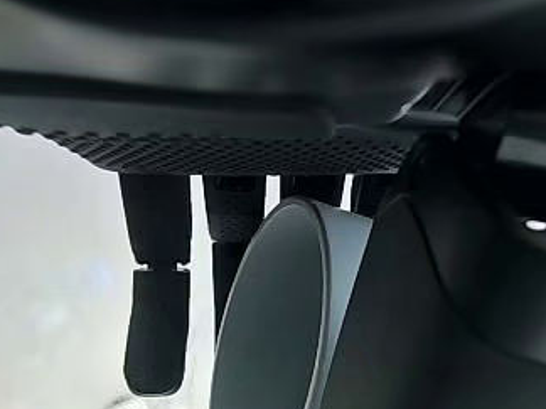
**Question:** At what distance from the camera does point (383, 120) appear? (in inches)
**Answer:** I'd say 2.6 in.

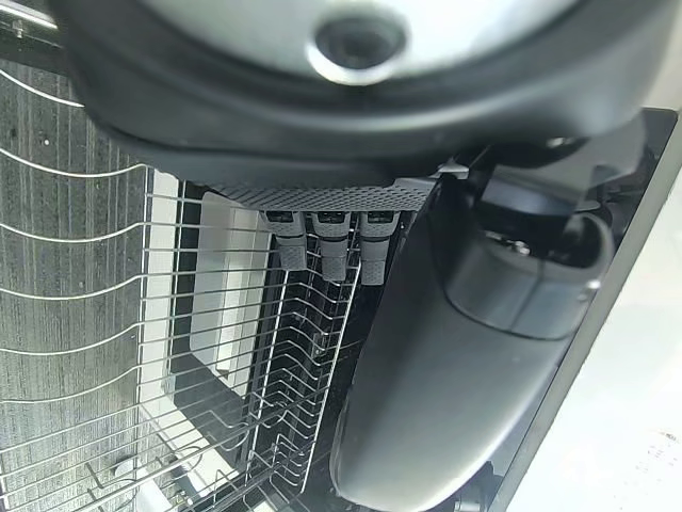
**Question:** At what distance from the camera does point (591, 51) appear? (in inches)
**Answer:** I'd say 1.5 in.

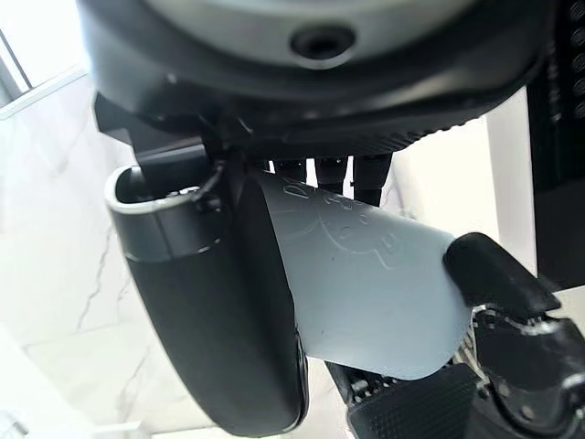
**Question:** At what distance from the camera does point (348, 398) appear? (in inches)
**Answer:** I'd say 6.5 in.

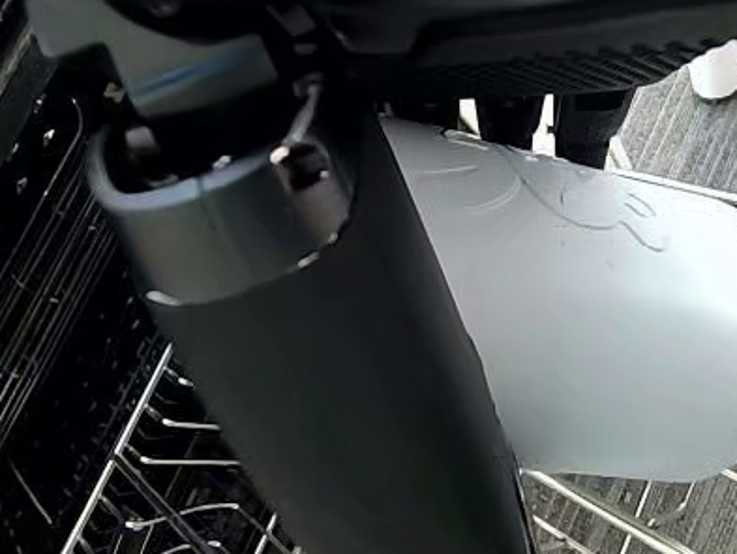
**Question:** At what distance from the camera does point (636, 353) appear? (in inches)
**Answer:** I'd say 4.0 in.

